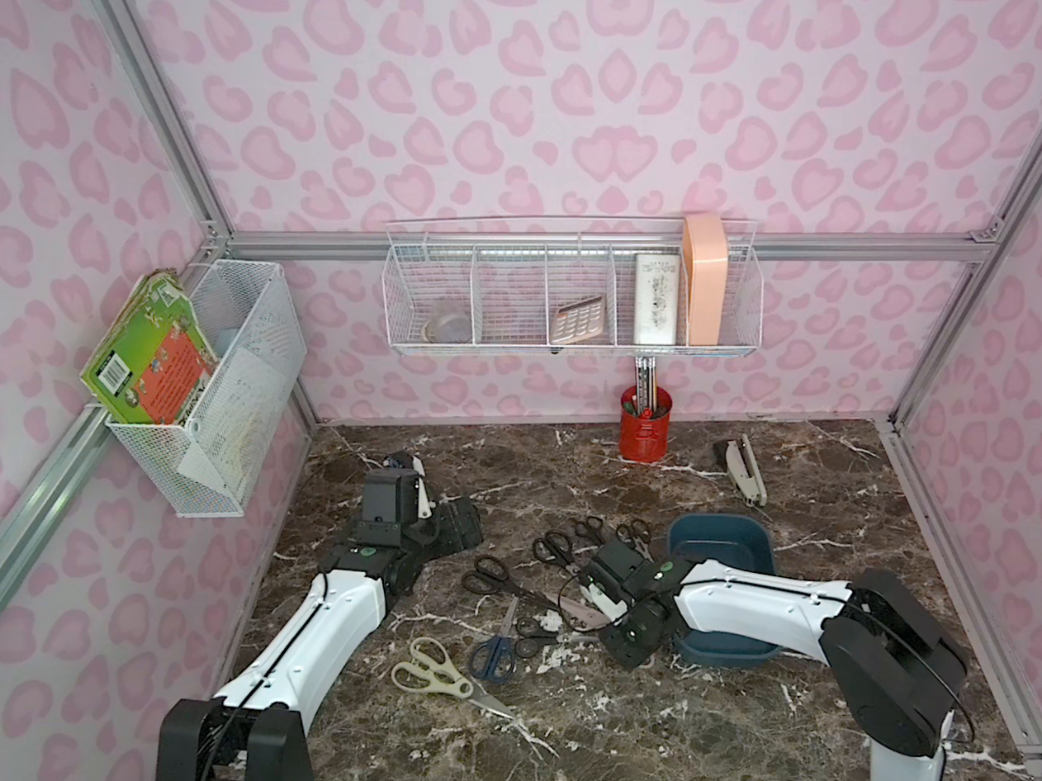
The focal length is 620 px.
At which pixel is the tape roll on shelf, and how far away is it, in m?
(447, 326), 0.944 m
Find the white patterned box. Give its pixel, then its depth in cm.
(656, 276), 94.0 cm
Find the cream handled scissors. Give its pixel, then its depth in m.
(432, 672), 0.902 m
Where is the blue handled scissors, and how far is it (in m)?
(494, 660), 0.911 m
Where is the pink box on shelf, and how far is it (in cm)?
(705, 233), 84.3 cm
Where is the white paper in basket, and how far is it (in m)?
(229, 437), 0.840 m
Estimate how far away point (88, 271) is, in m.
0.724
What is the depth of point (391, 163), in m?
0.896
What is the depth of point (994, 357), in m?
1.015
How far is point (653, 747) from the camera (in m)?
0.838
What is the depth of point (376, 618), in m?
0.604
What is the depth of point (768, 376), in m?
1.202
